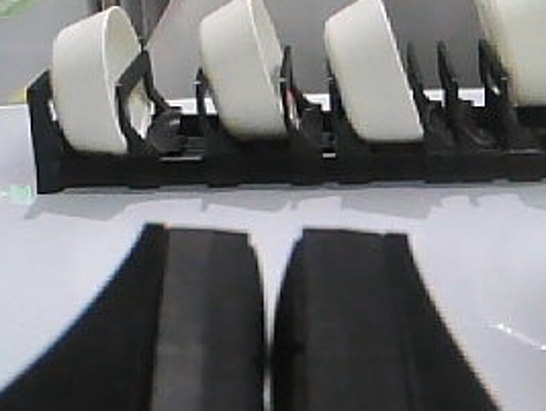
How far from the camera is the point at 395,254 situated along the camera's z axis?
0.11 meters

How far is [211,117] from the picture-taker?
30.63 inches

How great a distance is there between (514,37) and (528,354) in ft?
0.84

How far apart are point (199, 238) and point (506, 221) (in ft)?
1.85

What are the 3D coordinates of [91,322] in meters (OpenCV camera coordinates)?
(-0.017, 0.011, 0.095)

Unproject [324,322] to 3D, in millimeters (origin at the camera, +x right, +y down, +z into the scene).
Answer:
(5, 11, 99)

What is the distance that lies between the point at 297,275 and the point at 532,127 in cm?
63.9

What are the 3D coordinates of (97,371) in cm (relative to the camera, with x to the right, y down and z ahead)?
(-1.5, 1.4, 8.8)

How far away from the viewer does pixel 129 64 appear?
76.3 cm

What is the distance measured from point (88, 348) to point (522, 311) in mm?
488

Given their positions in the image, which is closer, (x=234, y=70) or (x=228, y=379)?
(x=228, y=379)

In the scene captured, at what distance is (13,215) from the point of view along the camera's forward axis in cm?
70.2

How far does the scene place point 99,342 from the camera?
9.2 cm

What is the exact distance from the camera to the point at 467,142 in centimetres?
71.1

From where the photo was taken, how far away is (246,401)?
8.9 centimetres

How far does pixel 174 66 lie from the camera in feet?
3.17

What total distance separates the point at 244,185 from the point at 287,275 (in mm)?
614

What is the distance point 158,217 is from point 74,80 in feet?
0.38

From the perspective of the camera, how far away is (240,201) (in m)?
0.70
